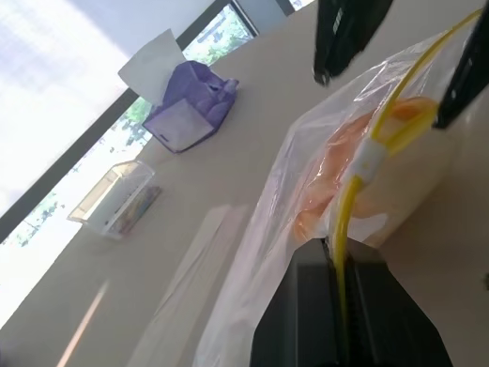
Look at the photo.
1. Any idea how wide the purple tissue box at (x=193, y=110) is? Round it.
roughly 8 cm
2. I need the length of the purple tissue box at (x=193, y=110). Round it.
roughly 12 cm
3. depth check: the bag at (x=299, y=215) vs the purple tissue box at (x=193, y=110), which is farther
the purple tissue box
